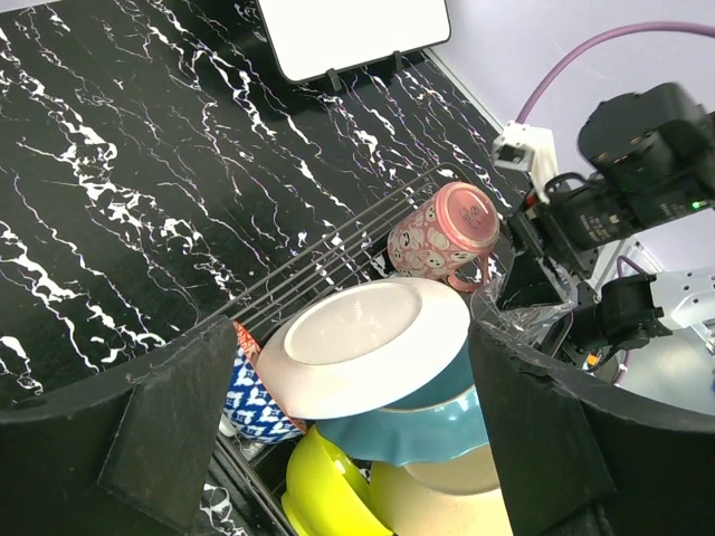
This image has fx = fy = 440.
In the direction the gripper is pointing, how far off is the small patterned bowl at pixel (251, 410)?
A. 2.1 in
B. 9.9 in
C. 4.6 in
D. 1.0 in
A. 2.1 in
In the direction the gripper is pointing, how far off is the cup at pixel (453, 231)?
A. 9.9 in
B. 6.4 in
A. 9.9 in
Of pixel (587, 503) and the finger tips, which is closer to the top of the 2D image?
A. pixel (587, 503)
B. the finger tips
B. the finger tips
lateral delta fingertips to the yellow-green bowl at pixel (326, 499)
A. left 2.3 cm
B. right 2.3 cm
A. left 2.3 cm
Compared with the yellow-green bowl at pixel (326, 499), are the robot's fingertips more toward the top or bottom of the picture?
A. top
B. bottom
A. top
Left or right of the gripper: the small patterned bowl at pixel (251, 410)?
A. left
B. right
A. left
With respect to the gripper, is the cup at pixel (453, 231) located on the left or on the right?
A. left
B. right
B. right
